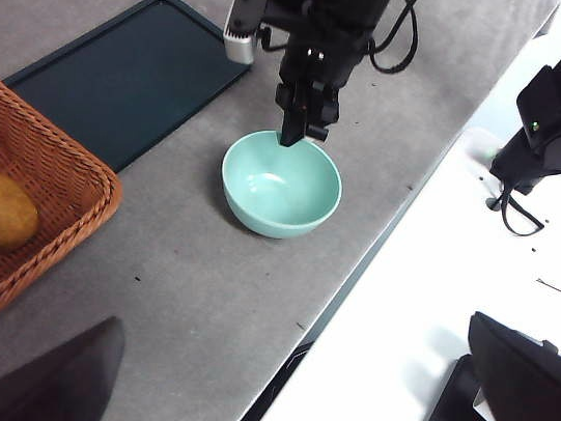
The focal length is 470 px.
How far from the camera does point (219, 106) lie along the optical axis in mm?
562

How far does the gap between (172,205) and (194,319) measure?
0.401 ft

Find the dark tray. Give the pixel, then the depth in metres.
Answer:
(130, 75), 0.557 metres

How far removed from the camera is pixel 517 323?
493 mm

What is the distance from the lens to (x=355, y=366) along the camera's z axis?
1.448 feet

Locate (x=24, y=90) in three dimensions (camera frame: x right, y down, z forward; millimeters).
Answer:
(-274, -128, 520)

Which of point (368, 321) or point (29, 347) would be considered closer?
point (29, 347)

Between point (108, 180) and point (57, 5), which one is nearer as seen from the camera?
point (108, 180)

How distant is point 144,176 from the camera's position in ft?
1.634

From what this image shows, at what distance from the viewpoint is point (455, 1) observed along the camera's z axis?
0.756 meters

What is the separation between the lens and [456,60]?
686 millimetres

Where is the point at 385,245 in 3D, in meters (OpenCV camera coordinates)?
(0.115, 0.038, 0.512)

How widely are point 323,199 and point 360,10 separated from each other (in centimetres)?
19.2

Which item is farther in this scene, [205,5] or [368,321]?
[205,5]

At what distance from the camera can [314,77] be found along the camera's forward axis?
419mm

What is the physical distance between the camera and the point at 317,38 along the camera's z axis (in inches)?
15.16

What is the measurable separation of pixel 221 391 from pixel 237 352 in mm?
36

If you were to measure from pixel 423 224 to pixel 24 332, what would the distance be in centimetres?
40.9
